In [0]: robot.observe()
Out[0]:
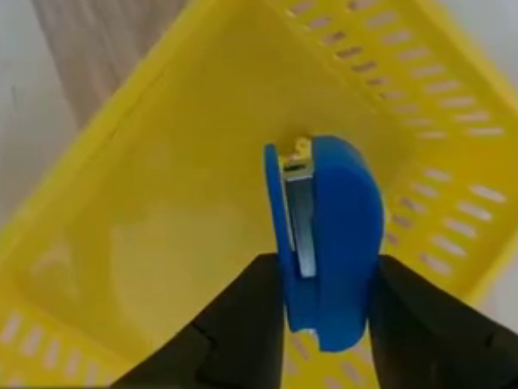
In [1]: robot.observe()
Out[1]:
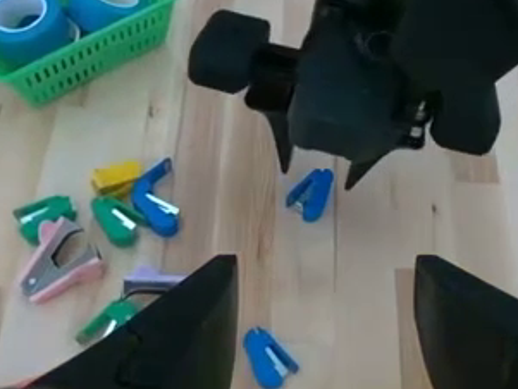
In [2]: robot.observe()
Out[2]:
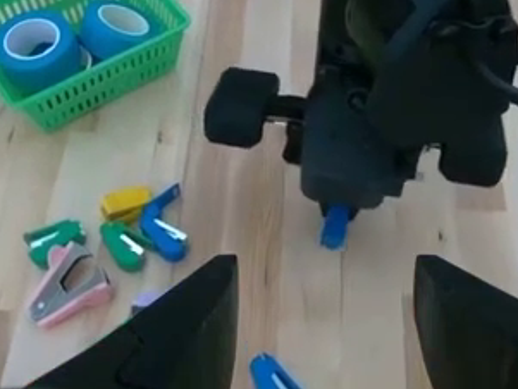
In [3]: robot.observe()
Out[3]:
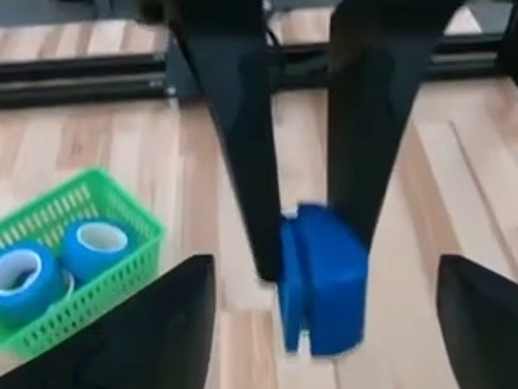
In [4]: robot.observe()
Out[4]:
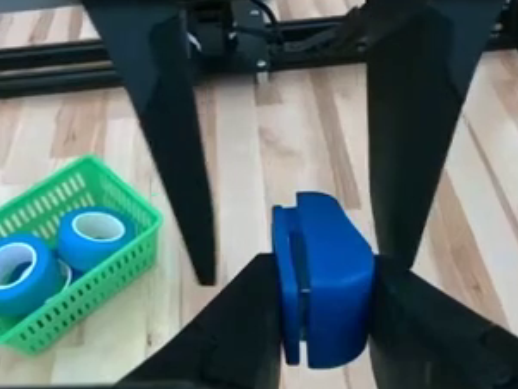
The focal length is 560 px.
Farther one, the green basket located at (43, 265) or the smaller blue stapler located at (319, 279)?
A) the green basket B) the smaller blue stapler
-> A
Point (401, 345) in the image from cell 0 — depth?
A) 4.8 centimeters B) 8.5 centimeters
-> B
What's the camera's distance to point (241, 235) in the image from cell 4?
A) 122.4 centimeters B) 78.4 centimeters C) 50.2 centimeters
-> C
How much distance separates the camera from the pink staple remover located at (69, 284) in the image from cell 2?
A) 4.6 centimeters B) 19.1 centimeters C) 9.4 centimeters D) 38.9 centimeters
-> D
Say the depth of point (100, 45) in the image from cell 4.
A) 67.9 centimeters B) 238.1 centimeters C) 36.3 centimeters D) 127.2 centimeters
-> A
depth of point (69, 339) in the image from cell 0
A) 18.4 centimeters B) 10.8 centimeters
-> A
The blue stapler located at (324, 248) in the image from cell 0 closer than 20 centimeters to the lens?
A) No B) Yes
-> B
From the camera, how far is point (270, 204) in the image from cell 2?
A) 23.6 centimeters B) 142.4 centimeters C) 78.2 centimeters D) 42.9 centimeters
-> D
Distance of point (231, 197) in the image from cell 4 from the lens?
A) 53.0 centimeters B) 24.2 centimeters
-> A
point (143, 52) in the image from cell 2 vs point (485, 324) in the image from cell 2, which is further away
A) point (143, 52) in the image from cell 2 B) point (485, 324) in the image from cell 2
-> A
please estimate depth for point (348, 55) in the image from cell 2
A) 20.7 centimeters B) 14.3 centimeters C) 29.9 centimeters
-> C
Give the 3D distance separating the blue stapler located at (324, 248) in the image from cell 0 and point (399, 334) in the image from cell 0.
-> 1.9 centimeters
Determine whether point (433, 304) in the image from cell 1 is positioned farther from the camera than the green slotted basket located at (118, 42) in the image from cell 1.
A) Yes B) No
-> B
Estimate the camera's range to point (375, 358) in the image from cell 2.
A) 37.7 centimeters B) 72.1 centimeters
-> A
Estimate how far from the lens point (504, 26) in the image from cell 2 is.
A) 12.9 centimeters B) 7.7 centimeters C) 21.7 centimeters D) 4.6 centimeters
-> C
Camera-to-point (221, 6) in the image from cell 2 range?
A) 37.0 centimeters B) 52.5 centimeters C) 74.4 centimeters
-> B
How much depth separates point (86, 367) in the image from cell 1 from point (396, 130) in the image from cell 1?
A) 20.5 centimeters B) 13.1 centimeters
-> A
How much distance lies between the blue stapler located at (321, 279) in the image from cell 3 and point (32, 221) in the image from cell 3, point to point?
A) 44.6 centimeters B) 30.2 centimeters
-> A
